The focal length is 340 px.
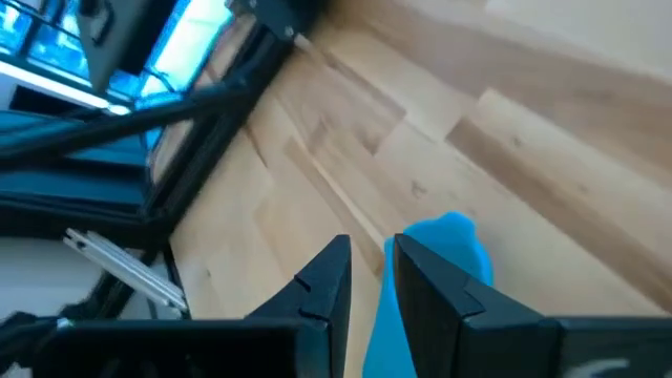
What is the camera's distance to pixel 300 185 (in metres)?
0.321

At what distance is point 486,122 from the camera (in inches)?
8.74

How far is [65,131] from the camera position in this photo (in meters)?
0.323

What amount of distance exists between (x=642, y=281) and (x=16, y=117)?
3.619 meters

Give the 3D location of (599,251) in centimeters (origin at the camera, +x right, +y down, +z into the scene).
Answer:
(13.0, 3.1, 17.0)

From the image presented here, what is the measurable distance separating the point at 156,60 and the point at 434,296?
29.37 inches

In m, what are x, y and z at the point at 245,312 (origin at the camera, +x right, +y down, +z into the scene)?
(-0.094, 0.118, 0.326)

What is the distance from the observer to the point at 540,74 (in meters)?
0.208

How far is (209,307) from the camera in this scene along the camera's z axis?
0.365 metres

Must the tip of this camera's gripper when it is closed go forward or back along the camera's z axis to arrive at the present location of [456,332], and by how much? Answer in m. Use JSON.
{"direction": "back", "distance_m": 0.048}

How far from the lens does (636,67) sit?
0.583ft

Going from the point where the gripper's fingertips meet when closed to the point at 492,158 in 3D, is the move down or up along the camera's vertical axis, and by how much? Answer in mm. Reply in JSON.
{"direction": "up", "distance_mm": 39}

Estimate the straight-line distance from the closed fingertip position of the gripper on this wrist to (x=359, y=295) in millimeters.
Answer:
153

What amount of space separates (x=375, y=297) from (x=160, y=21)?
648 mm

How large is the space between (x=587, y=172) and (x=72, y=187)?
2.941 metres

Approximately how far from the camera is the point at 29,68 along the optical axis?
8.217ft

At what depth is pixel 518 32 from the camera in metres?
0.223

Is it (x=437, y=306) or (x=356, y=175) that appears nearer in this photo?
(x=437, y=306)

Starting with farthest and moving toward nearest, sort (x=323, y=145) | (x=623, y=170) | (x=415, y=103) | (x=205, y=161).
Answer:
1. (x=205, y=161)
2. (x=323, y=145)
3. (x=415, y=103)
4. (x=623, y=170)

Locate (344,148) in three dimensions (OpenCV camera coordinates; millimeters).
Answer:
(2, -36, 296)

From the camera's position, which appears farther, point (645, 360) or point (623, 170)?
point (623, 170)

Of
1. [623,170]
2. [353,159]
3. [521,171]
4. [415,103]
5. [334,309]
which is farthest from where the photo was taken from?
[353,159]

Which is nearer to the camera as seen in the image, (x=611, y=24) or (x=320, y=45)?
(x=611, y=24)

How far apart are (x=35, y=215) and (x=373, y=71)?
0.373 meters

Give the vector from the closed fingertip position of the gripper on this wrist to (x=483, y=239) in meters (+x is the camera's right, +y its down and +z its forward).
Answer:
(0.075, 0.012, 0.096)

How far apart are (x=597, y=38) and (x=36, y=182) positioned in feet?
9.717

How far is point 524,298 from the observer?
18.5 centimetres
